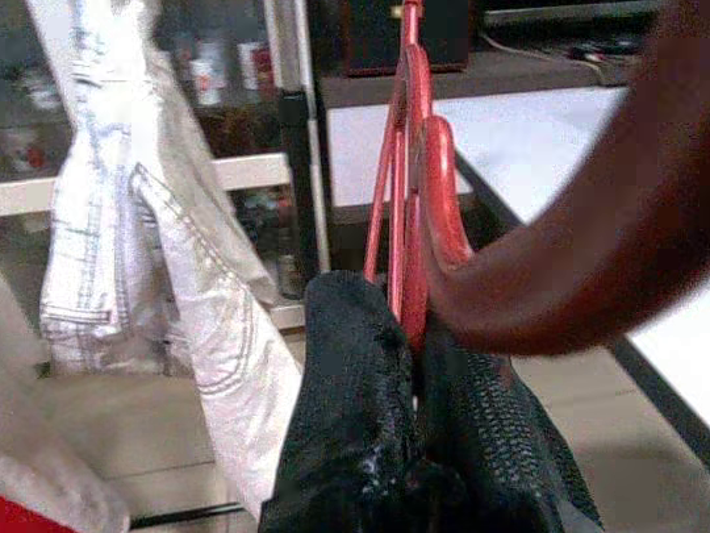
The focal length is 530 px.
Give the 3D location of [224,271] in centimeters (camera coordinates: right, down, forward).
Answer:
(-12.1, 0.5, 49.4)

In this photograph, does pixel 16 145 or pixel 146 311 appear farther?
pixel 16 145

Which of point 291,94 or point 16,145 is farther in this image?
point 16,145

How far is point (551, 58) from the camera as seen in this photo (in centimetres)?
111.1

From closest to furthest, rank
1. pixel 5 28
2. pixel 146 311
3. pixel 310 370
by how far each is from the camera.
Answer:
pixel 310 370
pixel 146 311
pixel 5 28

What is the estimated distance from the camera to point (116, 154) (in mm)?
435

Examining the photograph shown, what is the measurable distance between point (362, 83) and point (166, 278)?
2.120ft

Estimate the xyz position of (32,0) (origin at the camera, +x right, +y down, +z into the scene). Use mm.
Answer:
(-515, -424, 849)

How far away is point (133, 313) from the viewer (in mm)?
501

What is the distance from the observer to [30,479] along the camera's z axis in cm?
76.2

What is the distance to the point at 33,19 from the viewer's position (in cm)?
86.9

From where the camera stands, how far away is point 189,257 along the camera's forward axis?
1.517 ft

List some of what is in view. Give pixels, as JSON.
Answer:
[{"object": "hanger", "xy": [409, 191]}]

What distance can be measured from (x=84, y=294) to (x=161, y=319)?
0.07 meters

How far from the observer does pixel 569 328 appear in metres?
0.05

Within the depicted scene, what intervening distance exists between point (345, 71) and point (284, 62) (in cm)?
56.5

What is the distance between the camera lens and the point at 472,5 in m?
0.96

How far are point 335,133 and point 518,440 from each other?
40.28 inches
